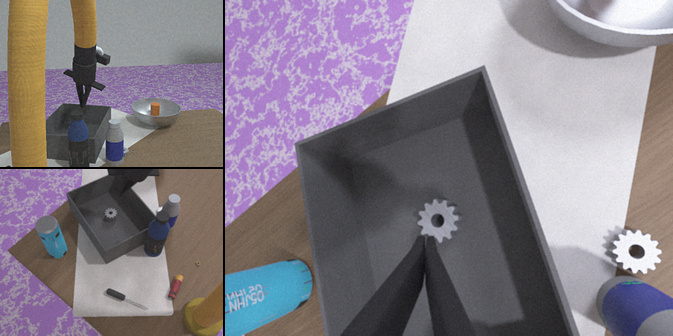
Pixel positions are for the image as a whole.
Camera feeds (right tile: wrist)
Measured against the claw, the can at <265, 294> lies left.
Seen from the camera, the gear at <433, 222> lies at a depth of 23.5 centimetres.
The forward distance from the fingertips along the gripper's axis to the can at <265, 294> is 8.2 centimetres.
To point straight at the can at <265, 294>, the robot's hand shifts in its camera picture down.
